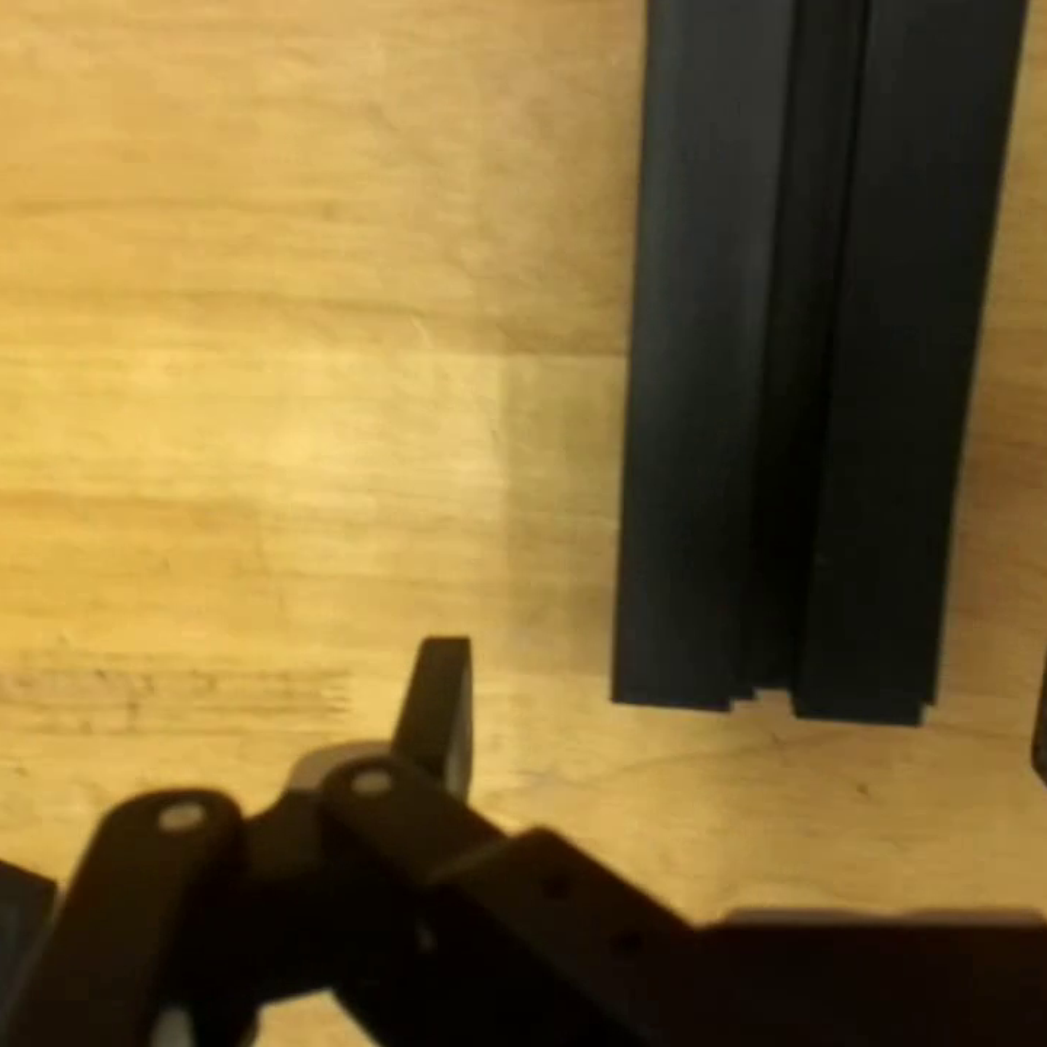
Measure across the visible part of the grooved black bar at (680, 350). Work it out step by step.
True size ~ 2.4 cm
Edge pixels: (636, 348), (762, 355)
Size in pixels = sqrt((762 - 636)**2 + (355 - 348)**2) = 126 px
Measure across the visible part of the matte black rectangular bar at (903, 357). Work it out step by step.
True size ~ 2.6 cm
Edge pixels: (833, 349), (973, 365)
Size in pixels = sqrt((973 - 833)**2 + (365 - 349)**2) = 141 px
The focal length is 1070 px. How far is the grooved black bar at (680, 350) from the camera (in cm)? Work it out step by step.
Depth = focal length * true size / size in pixels = 1070 * 2.4 / 126 = 20.4 cm
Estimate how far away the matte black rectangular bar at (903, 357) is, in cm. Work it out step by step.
Depth = focal length * true size / size in pixels = 1070 * 2.6 / 141 = 19.7 cm
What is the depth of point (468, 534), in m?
0.249
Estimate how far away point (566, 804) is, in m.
0.267
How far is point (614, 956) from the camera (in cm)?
8.3
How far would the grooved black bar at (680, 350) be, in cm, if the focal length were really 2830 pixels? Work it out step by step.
Depth = focal length * true size / size in pixels = 2830 * 2.4 / 126 = 53.9 cm
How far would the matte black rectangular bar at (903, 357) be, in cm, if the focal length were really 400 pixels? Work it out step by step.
Depth = focal length * true size / size in pixels = 400 * 2.6 / 141 = 7.4 cm
